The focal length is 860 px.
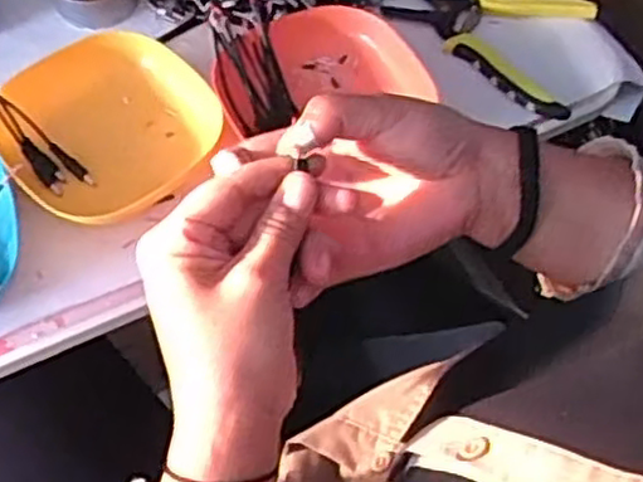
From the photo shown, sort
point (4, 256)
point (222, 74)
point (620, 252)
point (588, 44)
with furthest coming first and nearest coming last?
point (588, 44) → point (222, 74) → point (4, 256) → point (620, 252)

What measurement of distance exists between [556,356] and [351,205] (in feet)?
0.358

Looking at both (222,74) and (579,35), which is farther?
(579,35)

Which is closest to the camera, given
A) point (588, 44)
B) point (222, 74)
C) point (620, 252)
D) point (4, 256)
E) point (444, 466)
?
point (444, 466)

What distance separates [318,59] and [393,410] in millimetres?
287

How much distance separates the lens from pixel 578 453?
0.318m

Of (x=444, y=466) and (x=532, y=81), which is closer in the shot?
(x=444, y=466)

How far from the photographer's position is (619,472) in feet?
0.990

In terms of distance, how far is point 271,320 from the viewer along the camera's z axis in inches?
13.86

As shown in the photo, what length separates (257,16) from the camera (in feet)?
1.975

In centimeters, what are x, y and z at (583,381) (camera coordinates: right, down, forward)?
(10.2, 5.5, 34.6)

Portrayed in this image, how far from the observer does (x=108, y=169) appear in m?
0.574

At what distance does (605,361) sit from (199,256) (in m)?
0.168

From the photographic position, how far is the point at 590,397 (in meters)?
0.337

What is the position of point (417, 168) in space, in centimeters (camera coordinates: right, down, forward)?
(4.6, -3.5, 41.4)

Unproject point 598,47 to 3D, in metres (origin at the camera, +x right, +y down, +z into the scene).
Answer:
(0.203, -0.142, 0.639)

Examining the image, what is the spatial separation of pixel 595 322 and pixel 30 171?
351 mm

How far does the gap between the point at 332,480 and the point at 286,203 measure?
0.152 m

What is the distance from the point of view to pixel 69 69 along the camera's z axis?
23.05 inches

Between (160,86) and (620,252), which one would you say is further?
(160,86)

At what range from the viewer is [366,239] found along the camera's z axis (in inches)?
16.93

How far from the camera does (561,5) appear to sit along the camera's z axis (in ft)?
2.142

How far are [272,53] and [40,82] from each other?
160 mm
